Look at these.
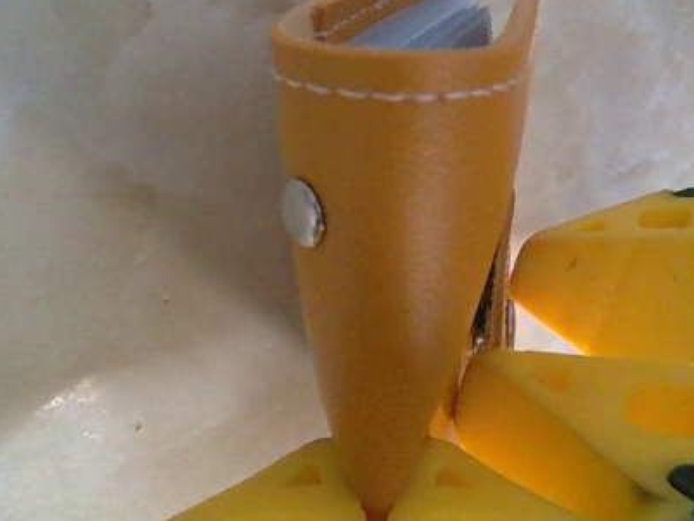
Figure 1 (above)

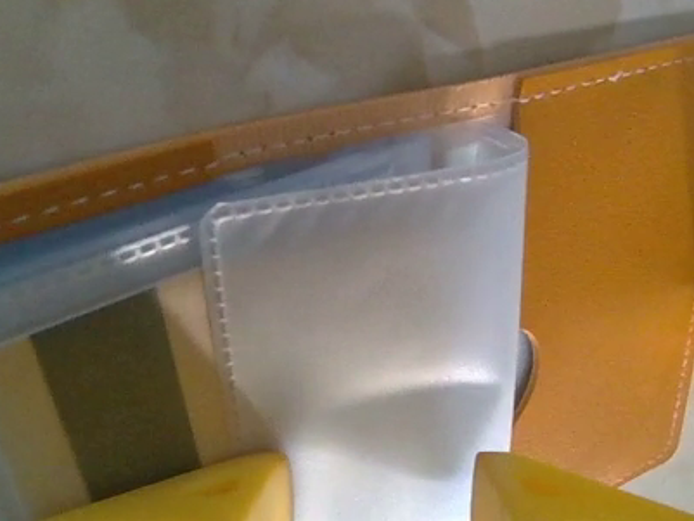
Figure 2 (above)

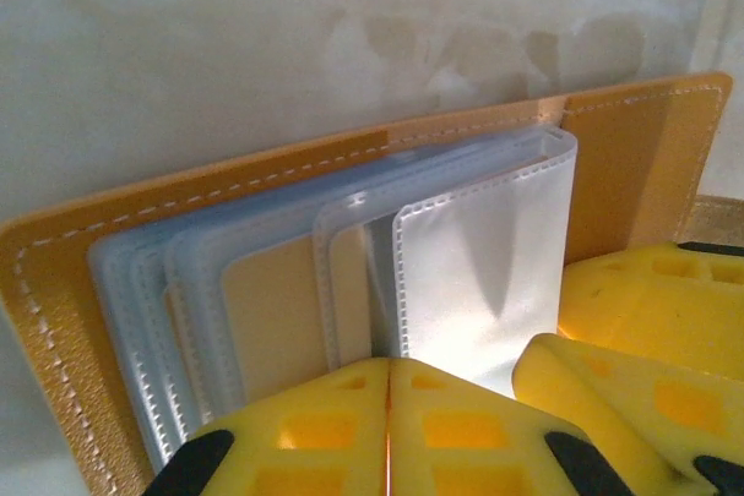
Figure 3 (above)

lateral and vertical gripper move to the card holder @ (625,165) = 61 millimetres right, then 27 millimetres up
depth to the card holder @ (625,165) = 123 millimetres
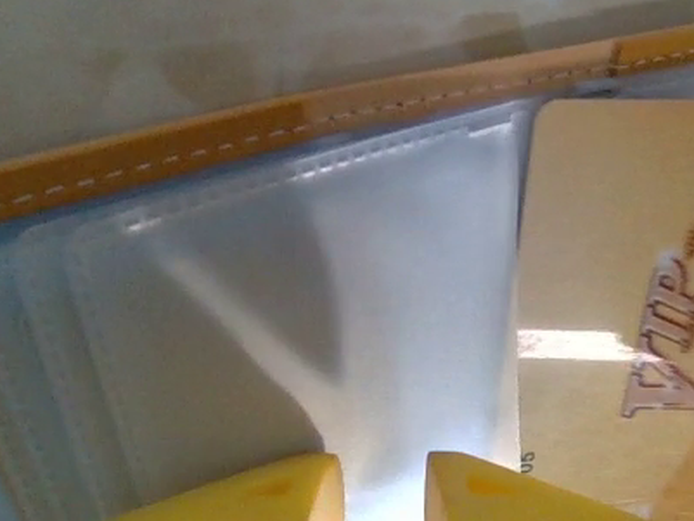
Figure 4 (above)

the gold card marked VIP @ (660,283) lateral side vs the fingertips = right
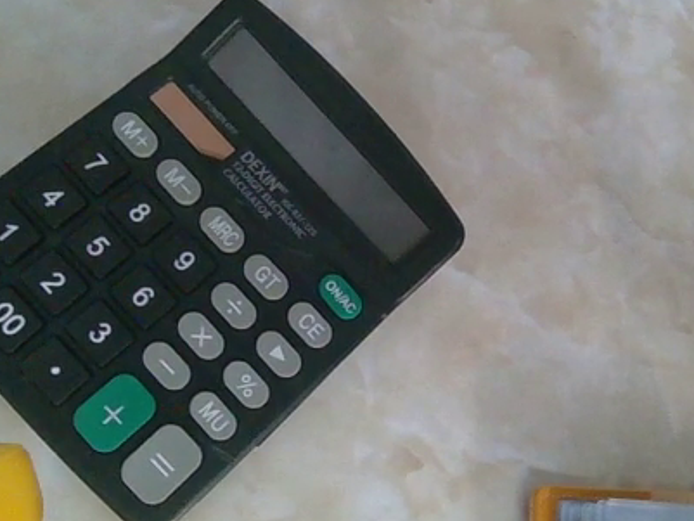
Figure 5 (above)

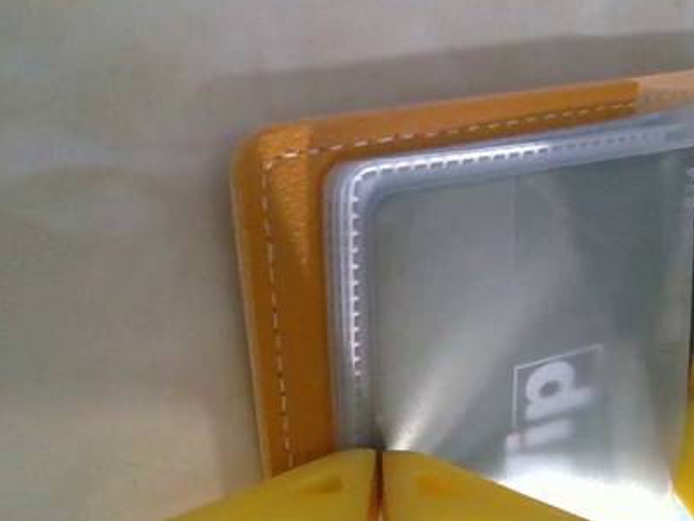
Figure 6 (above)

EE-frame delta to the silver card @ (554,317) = 25 millimetres right, then 19 millimetres up, then 13 millimetres forward
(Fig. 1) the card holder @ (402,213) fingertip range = 49 millimetres
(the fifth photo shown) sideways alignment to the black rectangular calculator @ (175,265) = 65 millimetres left
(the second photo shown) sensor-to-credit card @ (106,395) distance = 78 millimetres
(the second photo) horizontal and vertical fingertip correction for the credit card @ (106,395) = 31 millimetres left, then 21 millimetres up
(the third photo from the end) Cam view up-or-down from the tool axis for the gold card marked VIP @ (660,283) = up
